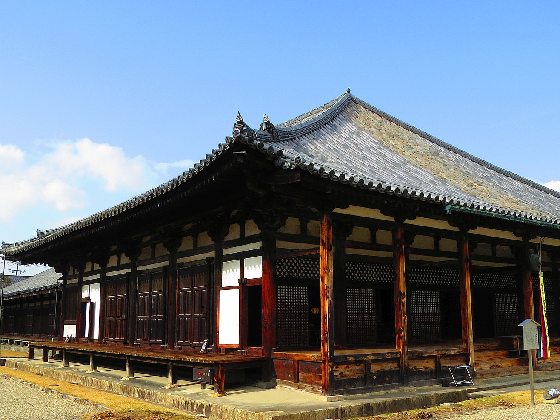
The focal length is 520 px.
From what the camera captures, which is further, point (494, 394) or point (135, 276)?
point (135, 276)

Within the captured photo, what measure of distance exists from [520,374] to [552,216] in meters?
4.22

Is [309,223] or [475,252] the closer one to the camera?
[309,223]

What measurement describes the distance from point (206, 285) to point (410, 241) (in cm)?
462

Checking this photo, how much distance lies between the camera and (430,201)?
31.7 ft

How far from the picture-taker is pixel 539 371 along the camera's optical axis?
11851mm

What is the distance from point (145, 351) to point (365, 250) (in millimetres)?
5533

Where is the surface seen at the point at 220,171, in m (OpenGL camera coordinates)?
(-0.95, 0.62, -8.47)

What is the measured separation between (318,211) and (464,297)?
3850 mm

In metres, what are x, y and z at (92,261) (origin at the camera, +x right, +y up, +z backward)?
(-6.35, -1.75, -18.01)

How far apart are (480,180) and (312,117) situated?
5877mm

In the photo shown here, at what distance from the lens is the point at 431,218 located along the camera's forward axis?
35.4ft

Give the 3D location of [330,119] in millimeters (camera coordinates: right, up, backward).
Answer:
(1287, 2306, -13344)

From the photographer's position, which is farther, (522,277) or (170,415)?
(522,277)

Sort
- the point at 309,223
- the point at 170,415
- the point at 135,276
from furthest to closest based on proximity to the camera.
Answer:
the point at 135,276 → the point at 309,223 → the point at 170,415

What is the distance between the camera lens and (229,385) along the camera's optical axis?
31.9ft

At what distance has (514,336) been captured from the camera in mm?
12171

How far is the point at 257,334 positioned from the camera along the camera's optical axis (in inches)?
413

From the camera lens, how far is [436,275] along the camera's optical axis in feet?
42.1

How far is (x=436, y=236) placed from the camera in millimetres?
11165

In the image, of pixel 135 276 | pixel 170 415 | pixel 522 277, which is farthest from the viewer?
pixel 135 276

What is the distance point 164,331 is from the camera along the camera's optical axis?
13120mm

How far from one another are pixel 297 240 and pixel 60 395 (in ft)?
18.8
